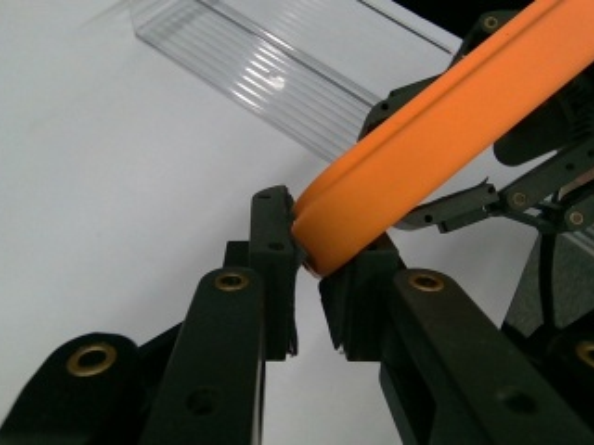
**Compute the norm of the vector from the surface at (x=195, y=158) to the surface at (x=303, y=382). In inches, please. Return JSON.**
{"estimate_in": 7.2}

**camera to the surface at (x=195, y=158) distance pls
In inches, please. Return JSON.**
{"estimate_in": 12.2}

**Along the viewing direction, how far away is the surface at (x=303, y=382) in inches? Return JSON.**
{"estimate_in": 9.9}

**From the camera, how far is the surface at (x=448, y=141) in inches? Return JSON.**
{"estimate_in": 3.4}

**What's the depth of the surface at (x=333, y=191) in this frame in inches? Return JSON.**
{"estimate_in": 3.5}

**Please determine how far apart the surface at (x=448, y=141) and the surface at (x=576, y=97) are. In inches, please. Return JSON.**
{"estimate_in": 5.1}

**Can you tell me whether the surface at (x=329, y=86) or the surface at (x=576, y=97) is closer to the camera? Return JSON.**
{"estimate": "surface at (x=576, y=97)"}

